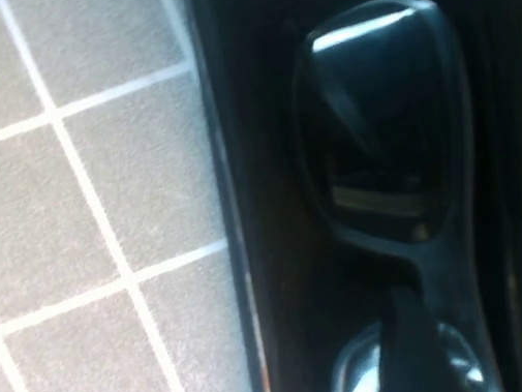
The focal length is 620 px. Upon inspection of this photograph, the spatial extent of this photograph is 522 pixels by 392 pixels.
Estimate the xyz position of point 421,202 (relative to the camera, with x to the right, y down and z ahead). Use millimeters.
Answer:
(42, 2, 164)

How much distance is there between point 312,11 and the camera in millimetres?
162

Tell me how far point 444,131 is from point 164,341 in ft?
0.313

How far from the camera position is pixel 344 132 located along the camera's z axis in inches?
6.42

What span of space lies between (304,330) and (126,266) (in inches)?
2.03

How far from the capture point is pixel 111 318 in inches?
6.77

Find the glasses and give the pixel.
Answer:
(392, 199)

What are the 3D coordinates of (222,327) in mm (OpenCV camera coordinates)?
(-11, 37, 174)

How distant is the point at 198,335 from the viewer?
0.174 m

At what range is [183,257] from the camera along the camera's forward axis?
0.172m

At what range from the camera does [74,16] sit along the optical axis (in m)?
0.164

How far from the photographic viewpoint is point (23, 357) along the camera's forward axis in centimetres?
17.1

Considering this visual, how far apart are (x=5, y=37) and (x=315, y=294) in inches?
4.11

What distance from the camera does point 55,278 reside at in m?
0.170

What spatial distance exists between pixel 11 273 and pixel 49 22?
6.7 centimetres
